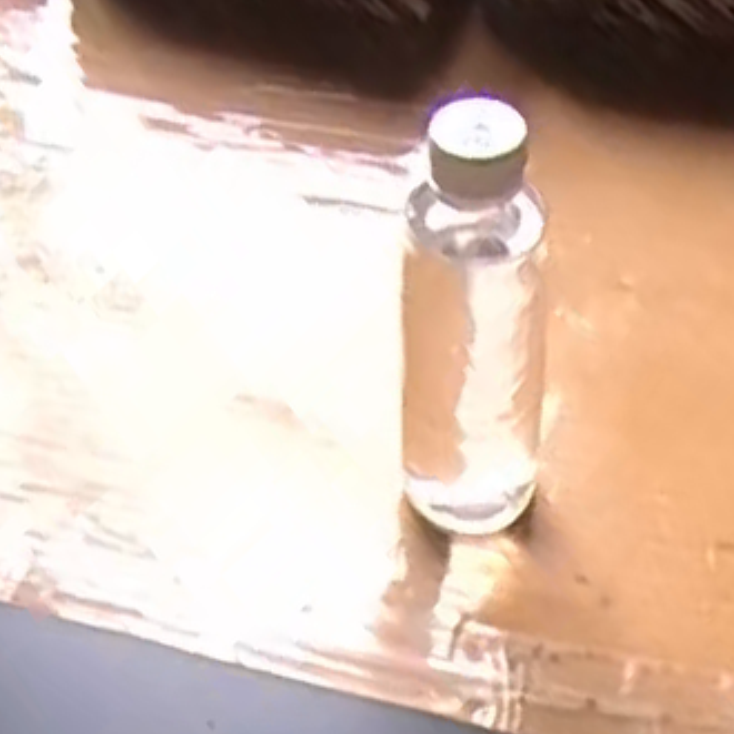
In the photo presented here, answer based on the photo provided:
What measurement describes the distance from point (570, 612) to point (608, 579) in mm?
22

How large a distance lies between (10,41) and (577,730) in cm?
52.7

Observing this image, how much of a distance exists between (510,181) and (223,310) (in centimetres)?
23.9

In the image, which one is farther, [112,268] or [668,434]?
[112,268]

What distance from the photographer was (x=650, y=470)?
607mm

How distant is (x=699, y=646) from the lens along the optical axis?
558 millimetres

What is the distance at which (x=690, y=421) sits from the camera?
624mm

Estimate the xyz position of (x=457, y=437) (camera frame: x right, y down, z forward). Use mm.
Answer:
(33, 26, 545)

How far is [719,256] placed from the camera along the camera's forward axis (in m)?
0.69

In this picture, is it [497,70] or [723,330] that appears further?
[497,70]

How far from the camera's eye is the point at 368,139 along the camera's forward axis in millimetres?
719

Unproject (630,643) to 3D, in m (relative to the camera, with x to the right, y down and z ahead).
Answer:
(0.098, 0.103, 0.556)

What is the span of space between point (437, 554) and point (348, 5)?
333 millimetres

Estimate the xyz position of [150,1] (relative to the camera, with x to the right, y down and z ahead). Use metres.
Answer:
(-0.123, -0.209, 0.805)

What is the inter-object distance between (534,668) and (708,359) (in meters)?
0.18

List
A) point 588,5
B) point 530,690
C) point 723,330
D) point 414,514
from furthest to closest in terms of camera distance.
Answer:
point 588,5 > point 723,330 > point 414,514 > point 530,690

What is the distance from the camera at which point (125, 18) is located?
81.5 cm

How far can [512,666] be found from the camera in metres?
0.54

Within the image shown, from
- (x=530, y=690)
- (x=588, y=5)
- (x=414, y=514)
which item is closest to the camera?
(x=530, y=690)

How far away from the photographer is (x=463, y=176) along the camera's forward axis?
46.8cm

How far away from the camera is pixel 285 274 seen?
2.246 ft

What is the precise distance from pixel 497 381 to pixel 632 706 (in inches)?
4.99
